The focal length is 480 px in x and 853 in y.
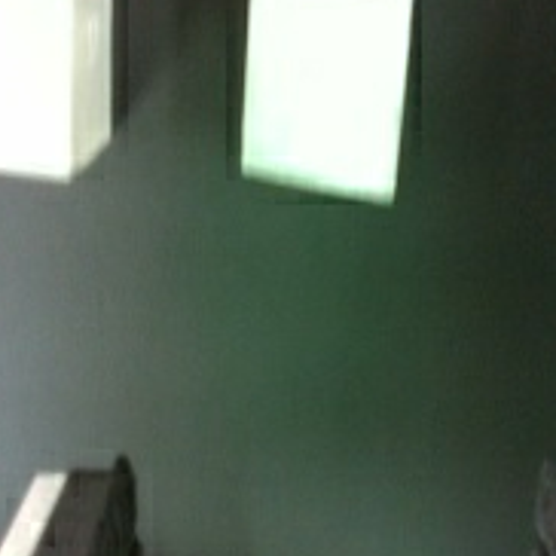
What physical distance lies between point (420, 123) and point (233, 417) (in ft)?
0.222

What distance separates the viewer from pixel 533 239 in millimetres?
134

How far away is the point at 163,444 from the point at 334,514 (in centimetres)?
5.0

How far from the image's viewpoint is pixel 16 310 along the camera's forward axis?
0.410ft

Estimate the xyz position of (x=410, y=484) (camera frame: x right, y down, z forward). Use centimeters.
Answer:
(3.9, 3.4, 14.2)

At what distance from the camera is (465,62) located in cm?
12.5

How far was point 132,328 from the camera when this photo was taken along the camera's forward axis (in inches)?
5.05

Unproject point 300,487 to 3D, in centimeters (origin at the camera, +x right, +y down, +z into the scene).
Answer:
(0.7, 3.4, 13.9)

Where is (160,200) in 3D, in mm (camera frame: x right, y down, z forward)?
(-30, -11, 124)

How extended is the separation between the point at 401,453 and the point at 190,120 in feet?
0.261

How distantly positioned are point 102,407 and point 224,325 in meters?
0.034

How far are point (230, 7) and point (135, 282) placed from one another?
46mm

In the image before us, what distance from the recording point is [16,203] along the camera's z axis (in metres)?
0.121

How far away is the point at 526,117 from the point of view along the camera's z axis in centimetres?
12.8

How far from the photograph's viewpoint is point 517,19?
0.124m

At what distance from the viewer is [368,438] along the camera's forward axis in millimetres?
139

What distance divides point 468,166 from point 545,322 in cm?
3.7

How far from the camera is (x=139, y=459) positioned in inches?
5.26
